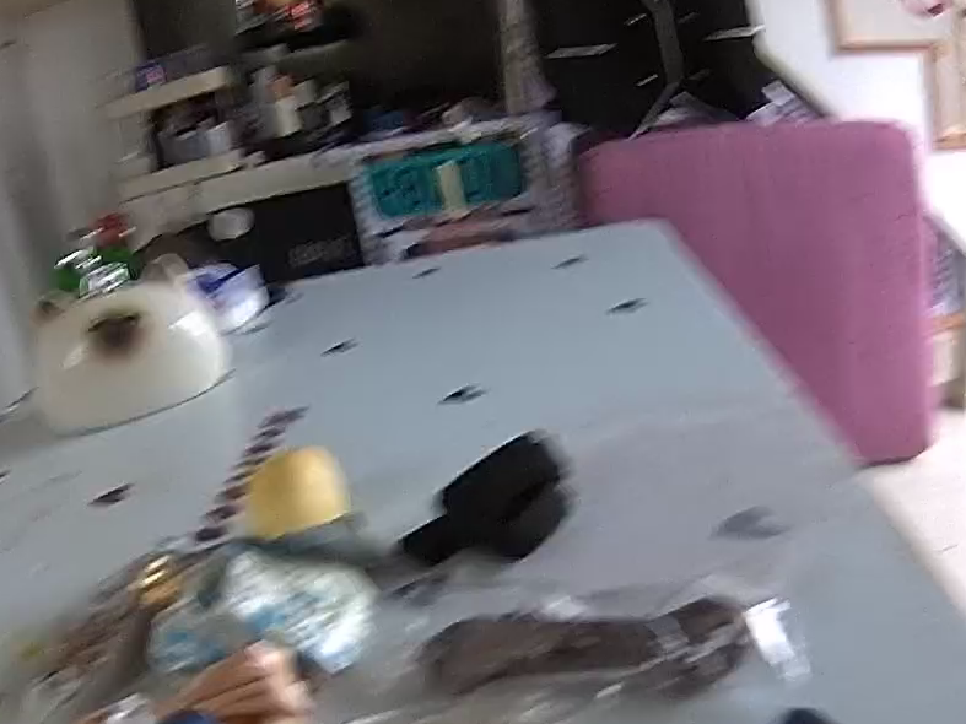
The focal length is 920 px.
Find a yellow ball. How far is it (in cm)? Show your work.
Position in the image: (300, 485)
Opposite edges: (247, 503), (344, 479)
Size in pixels = sqrt((344 - 247)**2 + (503 - 479)**2) = 100 px
Actual size ~ 5.2 cm
Distance from the camera = focal length * actual size / size in pixels = 920 * 5.2 / 100 = 47.8 cm
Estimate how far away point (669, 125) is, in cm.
182.3
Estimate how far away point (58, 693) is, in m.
0.360
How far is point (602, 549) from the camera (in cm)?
41.8
